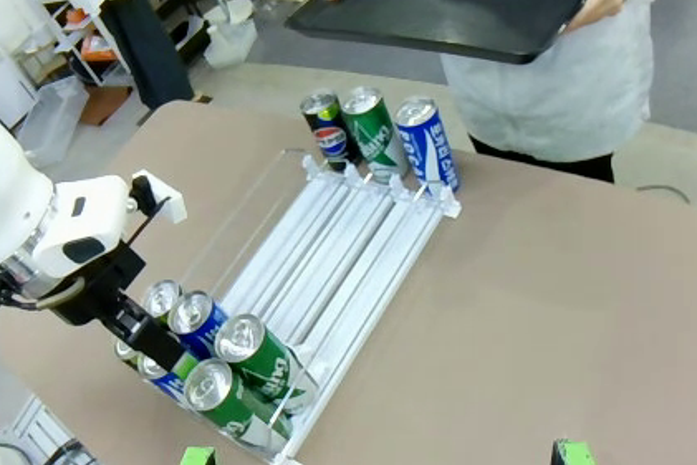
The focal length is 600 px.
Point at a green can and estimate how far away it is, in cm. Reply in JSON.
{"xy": [245, 345], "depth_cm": 53.5}
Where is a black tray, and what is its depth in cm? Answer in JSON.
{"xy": [492, 0], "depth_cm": 61.1}
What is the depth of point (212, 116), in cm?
103.9
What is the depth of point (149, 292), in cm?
63.9
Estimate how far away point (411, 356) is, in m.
0.645
